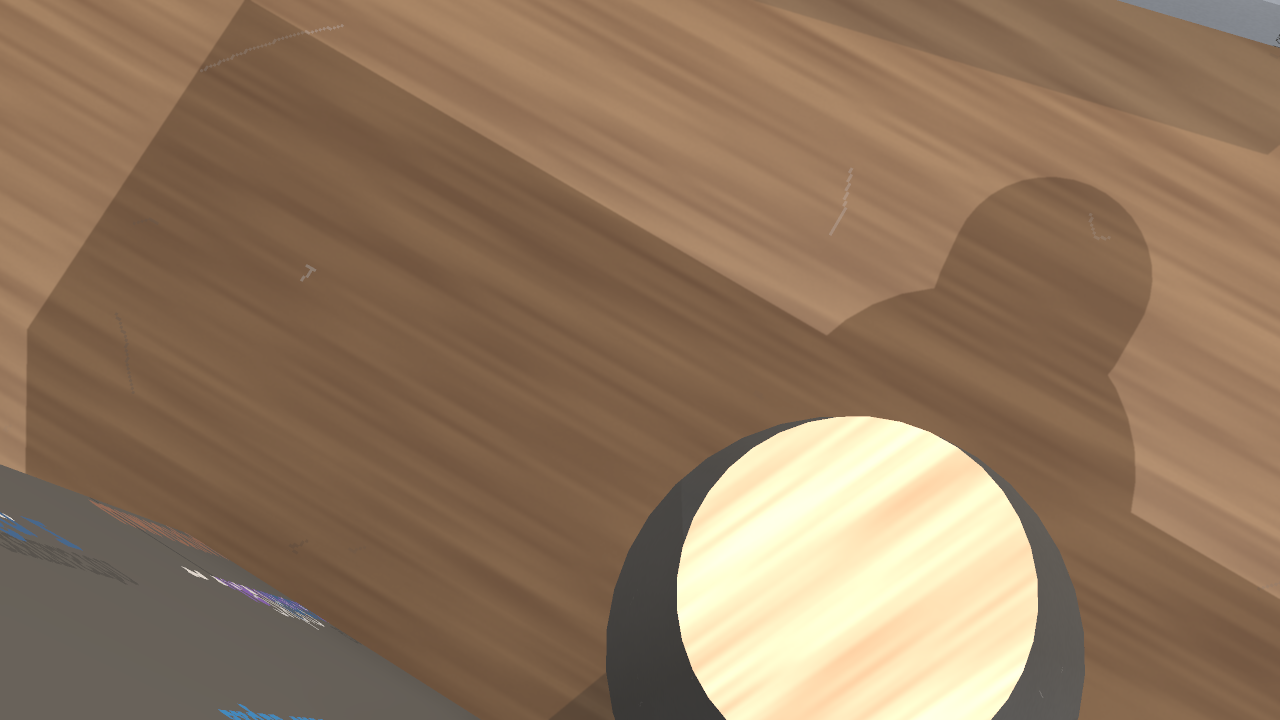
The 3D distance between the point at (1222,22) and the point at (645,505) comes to 5.8 inches.
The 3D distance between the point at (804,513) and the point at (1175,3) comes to 10.5 inches.
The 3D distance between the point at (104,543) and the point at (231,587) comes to 2.3 inches.
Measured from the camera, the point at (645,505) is 16.3 inches away.
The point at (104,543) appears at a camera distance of 11.9 inches.
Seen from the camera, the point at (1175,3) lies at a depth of 16.4 inches.
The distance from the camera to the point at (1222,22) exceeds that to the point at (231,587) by 2.4 inches.
